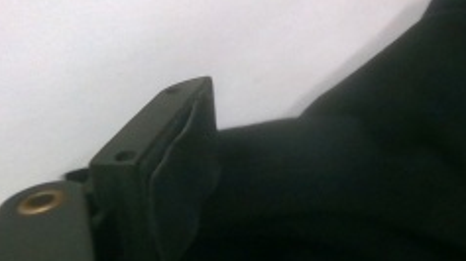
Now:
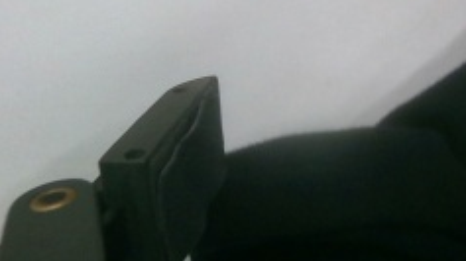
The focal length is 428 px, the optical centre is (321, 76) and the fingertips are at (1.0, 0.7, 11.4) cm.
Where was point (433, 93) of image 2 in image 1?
[363, 80]
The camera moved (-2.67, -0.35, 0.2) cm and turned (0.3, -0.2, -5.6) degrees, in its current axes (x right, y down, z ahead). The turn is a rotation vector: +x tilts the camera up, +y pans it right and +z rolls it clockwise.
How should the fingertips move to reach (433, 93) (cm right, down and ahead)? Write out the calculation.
Match in image 1: (363, 80)
Lens distortion: small
With the camera's turn undone = (363, 80) rotated by (-0.3, 0.2, 5.6) degrees = (364, 86)
Disparity in x = 364 − 433 = -69 px
Pixels from centre = 364 − 321 = 43 px
Depth = (focal length × move right − pixels from centre × move ahead) / disparity = (428 × (-2.67) − 43 × 0.2) / (-69) = (-1142.76 − 8.6) / (-69) = -1151.36 / (-69) = 16.7 cm
Right of the camera = (x − centre x) × depth / focal length = (433 − 321) × 16.7 / 428 = 4.4 cm
Down from the camera = (y − centre y) × depth / focal length = (93 − 76) × 16.7 / 428 = 0.7 cm
From the fingertips = (right, down, depth) − fingertips = (4.4, 0.7, 16.7) − (1.0, 0.7, 11.4) = (3.4, 0.0, 5.3) cm
Would closing now pinch that exact spot? no
